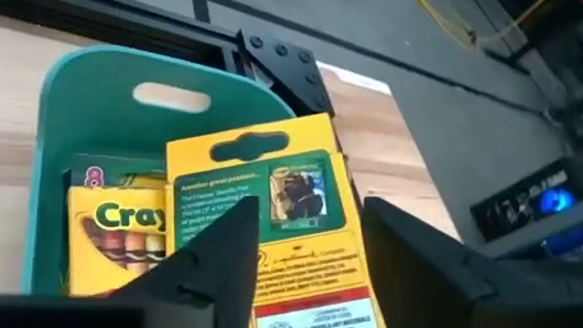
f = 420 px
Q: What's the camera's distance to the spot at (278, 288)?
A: Roughly 14.4 cm.
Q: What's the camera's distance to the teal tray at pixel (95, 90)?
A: Roughly 15.1 cm.
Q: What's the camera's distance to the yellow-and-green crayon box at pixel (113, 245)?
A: Roughly 13.9 cm.
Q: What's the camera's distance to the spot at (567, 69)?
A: Roughly 358.8 cm.
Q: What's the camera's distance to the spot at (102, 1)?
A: Roughly 21.8 cm.
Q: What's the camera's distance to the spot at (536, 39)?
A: Roughly 376.6 cm.
